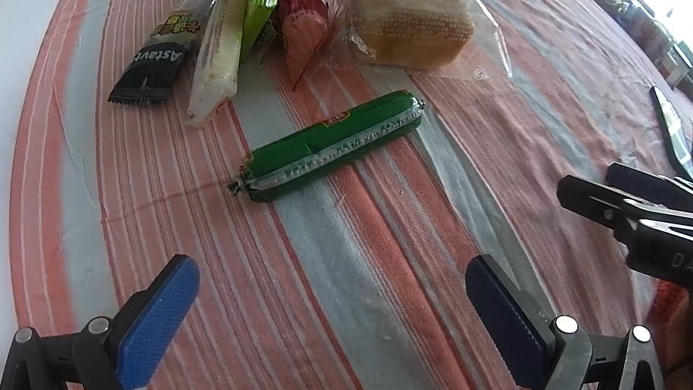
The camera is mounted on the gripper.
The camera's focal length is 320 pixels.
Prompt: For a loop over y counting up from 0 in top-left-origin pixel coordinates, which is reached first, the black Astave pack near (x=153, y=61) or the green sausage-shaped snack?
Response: the black Astave pack

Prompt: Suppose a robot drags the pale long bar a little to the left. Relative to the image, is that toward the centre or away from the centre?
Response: away from the centre

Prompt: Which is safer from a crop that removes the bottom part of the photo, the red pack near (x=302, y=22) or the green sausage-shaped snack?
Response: the red pack

